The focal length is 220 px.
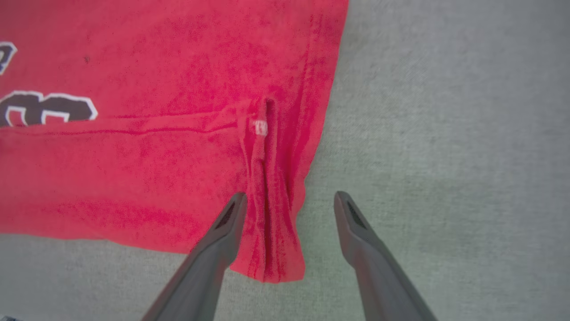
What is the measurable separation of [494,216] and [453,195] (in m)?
0.029

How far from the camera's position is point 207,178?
12.8 centimetres

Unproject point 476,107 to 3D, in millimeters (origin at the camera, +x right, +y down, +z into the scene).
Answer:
(113, -31, 124)

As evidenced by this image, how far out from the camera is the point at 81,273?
0.153 meters

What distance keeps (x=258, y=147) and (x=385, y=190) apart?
7.7cm

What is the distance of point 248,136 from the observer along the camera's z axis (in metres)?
0.119

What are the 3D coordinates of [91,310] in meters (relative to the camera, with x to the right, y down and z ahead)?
(-0.143, 0.113, 0.155)

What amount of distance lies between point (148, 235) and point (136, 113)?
7.7 cm

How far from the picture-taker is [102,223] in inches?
5.50

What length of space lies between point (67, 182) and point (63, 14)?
11.0 centimetres

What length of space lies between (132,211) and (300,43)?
144 millimetres

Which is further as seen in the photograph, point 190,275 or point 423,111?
point 423,111

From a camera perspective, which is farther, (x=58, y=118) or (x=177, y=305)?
(x=58, y=118)

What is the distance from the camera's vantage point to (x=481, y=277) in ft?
0.405

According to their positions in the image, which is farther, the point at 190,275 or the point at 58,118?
the point at 58,118

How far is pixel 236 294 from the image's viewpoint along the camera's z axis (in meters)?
0.140

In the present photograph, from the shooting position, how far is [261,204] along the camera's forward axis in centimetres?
11.9

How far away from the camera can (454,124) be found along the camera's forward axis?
0.124m

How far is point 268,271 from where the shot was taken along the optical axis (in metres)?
0.125

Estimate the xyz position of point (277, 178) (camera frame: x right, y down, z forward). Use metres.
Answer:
(-0.003, 0.010, 0.118)

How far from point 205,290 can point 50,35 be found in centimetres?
19.2
